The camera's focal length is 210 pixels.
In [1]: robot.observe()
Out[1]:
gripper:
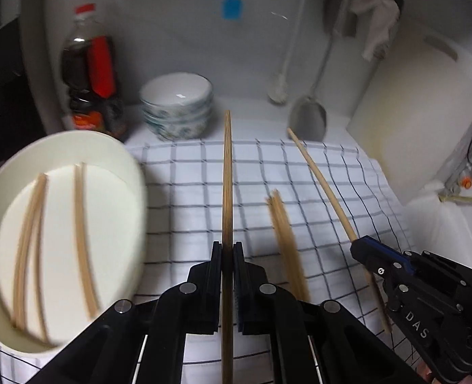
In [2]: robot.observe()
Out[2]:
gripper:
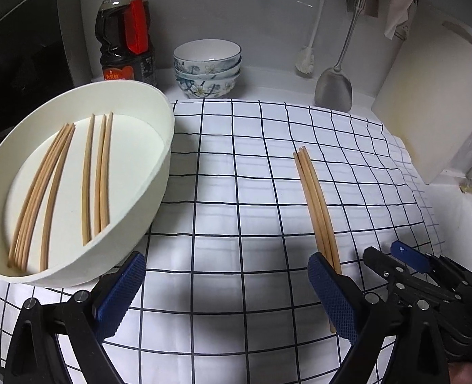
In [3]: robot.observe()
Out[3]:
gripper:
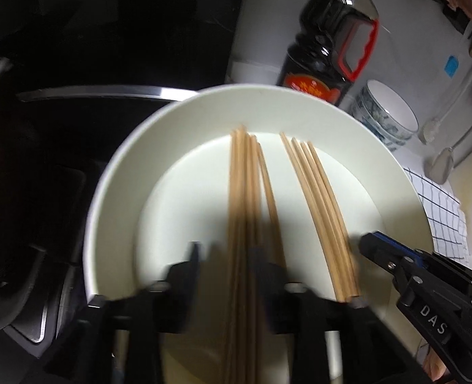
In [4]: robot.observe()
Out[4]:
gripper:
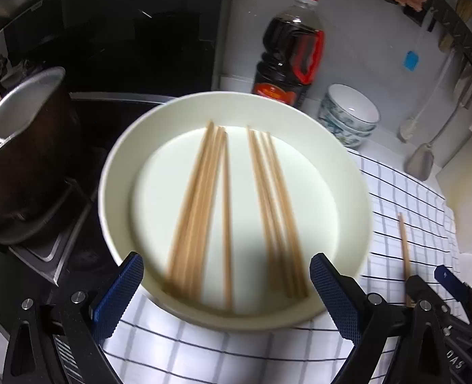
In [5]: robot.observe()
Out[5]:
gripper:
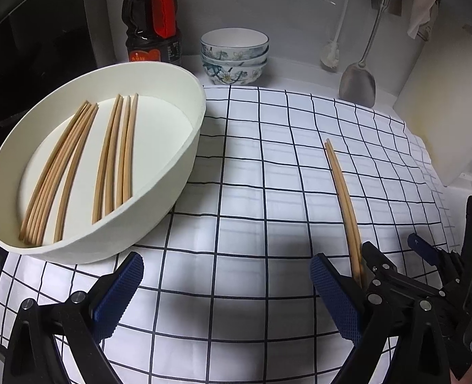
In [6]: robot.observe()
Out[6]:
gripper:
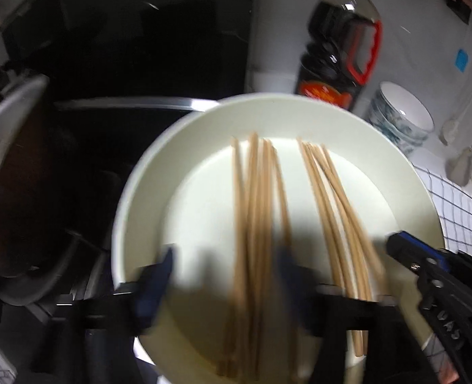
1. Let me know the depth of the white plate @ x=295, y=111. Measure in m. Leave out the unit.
0.22
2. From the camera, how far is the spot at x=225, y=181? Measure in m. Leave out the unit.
0.21
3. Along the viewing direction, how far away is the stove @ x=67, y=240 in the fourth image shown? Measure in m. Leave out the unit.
0.20
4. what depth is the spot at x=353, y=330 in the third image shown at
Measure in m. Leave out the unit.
0.05
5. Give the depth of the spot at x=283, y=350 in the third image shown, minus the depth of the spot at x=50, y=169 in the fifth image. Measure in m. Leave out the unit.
-0.06
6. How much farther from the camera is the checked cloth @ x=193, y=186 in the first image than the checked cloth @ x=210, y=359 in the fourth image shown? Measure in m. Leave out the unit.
0.14
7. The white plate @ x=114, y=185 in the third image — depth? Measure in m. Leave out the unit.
0.11
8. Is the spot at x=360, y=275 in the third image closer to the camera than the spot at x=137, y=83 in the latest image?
Yes
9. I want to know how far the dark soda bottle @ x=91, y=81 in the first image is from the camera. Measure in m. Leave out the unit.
0.23
